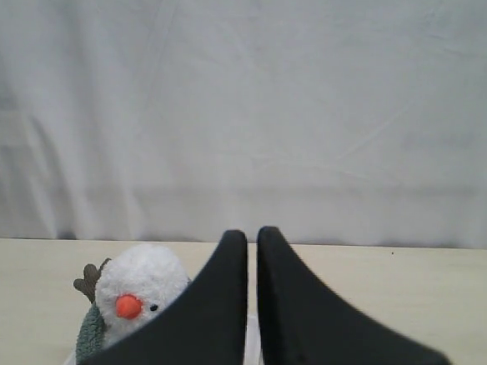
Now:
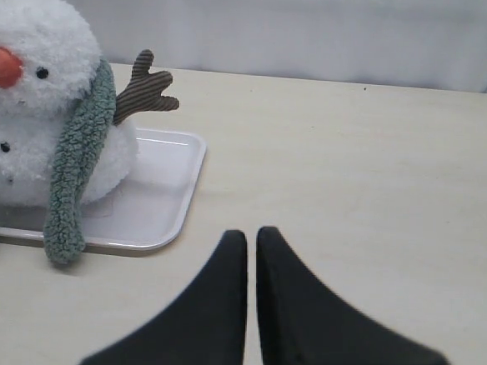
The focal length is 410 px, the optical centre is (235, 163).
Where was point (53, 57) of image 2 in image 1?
[162, 296]
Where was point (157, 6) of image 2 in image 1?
[214, 199]
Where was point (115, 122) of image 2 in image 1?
hidden
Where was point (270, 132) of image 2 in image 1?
hidden
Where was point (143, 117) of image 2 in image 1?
hidden
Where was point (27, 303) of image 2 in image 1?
out of view
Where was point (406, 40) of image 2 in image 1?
[420, 211]
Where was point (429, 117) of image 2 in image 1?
[451, 281]
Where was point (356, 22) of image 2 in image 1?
[374, 200]
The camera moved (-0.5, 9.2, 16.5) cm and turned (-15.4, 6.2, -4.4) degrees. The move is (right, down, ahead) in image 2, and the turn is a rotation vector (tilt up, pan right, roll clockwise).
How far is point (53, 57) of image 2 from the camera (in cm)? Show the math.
Match in image 1: (162, 296)
Lens distortion: small
Without the rotation = (162, 296) rotated by (15.4, -6.2, 4.4) degrees = (114, 176)
Parallax in y = 176 − 57 = 119 px
Pixels from centre = 176 − 163 = 13 px
Depth = (focal length × move down − pixels from centre × move ahead) / parallax = (410 × 9.2 − 13 × 16.5) / 119 = (3772 − 214.5) / 119 = 3557.5 / 119 = 29.9 cm
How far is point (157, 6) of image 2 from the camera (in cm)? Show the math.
Match in image 1: (214, 199)
Lens distortion: small
Without the rotation = (214, 199) rotated by (15.4, -6.2, 4.4) degrees = (170, 84)
Parallax in y = 84 − 6 = 78 px
Pixels from centre = 84 − 163 = -79 px
Depth = (focal length × move down − pixels from centre × move ahead) / parallax = (410 × 9.2 − (-79) × 16.5) / 78 = (3772 − (-1303.5)) / 78 = 5075.5 / 78 = 65.1 cm
